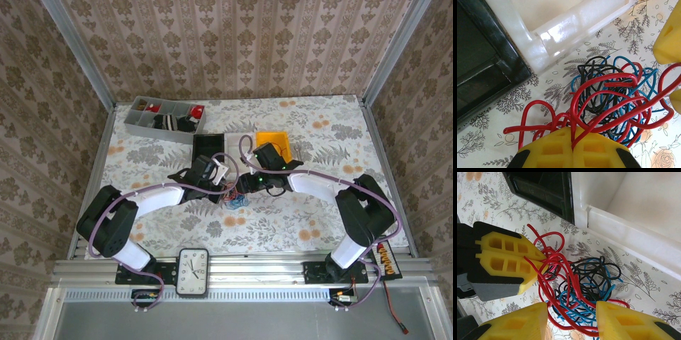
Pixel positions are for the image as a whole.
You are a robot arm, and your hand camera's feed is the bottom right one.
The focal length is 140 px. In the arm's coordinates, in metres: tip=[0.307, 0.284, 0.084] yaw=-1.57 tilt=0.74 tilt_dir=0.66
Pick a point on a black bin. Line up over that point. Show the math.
Black bin: at (545, 197)
Spot straight below the gripper: (591, 298)
Error right in the image ≈ -0.045 m
Error up in the image ≈ 0.109 m
Image right, in the arm's axes = (cos(yaw), sin(yaw)) = (cos(-1.57), sin(-1.57)) = (0.001, -1.000)
Image up, in the arm's axes = (-sin(yaw), cos(yaw)) = (1.000, 0.001)
Move = error right · image right + error up · image up = -0.045 · (0.001, -1.000) + 0.109 · (1.000, 0.001) = (0.109, 0.045) m
New position = tip + move = (0.307, 0.284) + (0.109, 0.045) = (0.416, 0.329) m
Distance to move = √(0.109² + 0.045²) = 0.118 m
Lined up already (within 0.02 m)? 0.118 ≥ 0.02, so no
